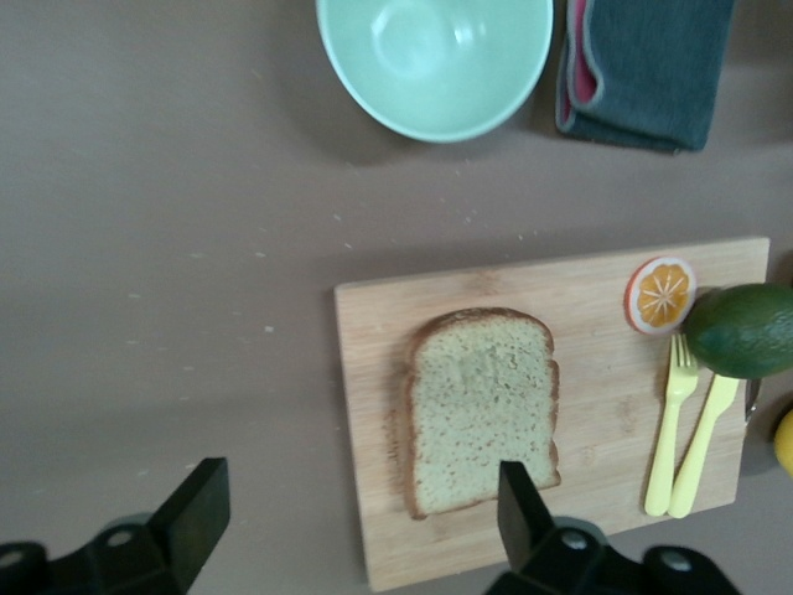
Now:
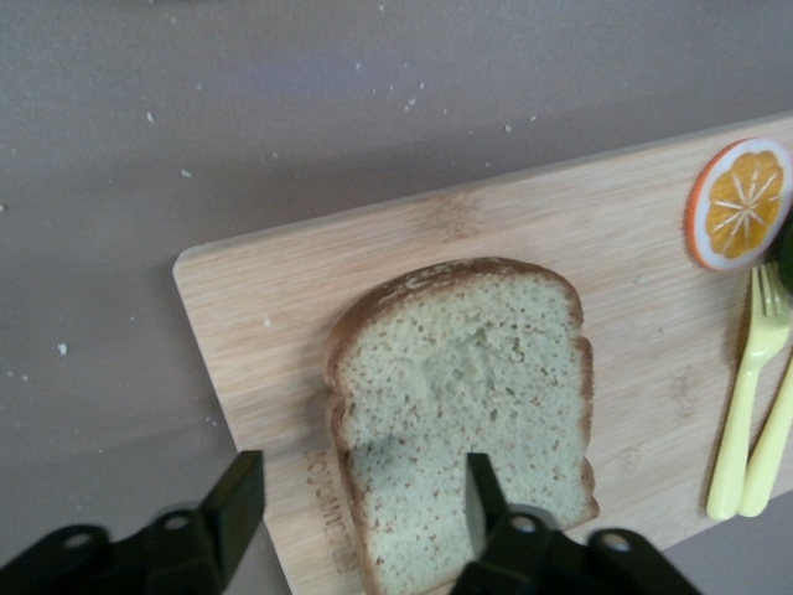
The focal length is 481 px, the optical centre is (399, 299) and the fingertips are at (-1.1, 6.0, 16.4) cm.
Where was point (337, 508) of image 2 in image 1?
[396, 449]
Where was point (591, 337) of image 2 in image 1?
[561, 364]
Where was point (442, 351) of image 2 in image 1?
[471, 356]
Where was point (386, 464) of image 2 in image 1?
[432, 418]
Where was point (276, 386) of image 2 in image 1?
[376, 364]
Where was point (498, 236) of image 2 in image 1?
[508, 296]
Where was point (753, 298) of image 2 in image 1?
[672, 354]
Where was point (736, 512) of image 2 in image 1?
[666, 512]
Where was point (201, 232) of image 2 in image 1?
[350, 276]
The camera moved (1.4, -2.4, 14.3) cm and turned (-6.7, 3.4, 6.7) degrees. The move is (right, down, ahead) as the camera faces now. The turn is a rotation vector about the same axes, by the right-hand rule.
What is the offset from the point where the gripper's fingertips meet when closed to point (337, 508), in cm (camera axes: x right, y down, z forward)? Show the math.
Match in image 1: (396, 449)
Lens distortion: small
With the camera's turn undone = (396, 449) rotated by (6.7, -3.4, -6.7) degrees = (382, 390)
Shift in y = 390 - 508 = -118 px
Pixels from centre = 390 - 299 = 91 px
Depth = (focal length * move down - pixels from centre * move ahead) / shift = (481 * (-2.4) - 91 * 14.3) / (-118) = (-1154.4 - 1301.3) / (-118) = -2455.7 / (-118) = 20.8 cm
Right of the camera = (x - centre x) * depth / focal length = (337 - 399) * 20.8 / 481 = -2.7 cm
Down from the camera = (y - centre y) * depth / focal length = (508 - 299) * 20.8 / 481 = 9.0 cm
From the fingertips = (right, down, depth) - fingertips = (-2.7, 9.0, 20.8) - (-1.1, 6.0, 16.4) = (-1.6, 3.0, 4.4) cm
Between the fingers? no
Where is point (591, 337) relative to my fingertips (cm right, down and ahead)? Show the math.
Match in image 1: (561, 364)
Lens distortion: small
With the camera's turn undone = (561, 364) rotated by (6.7, -3.4, -6.7) degrees = (532, 290)
Shift in x = 532 - 591 = -59 px
Pixels from centre = 532 - 399 = 133 px
Depth = (focal length * move right - pixels from centre * move ahead) / shift = (481 * 1.4 - 133 * 14.3) / (-59) = (673.4 - 1901.9) / (-59) = -1228.5 / (-59) = 20.8 cm
Right of the camera = (x - centre x) * depth / focal length = (591 - 399) * 20.8 / 481 = 8.3 cm
Down from the camera = (y - centre y) * depth / focal length = (337 - 299) * 20.8 / 481 = 1.6 cm
From the fingertips = (right, down, depth) - fingertips = (8.3, 1.6, 20.8) - (-1.1, 6.0, 16.4) = (9.4, -4.4, 4.4) cm
Between the fingers? no
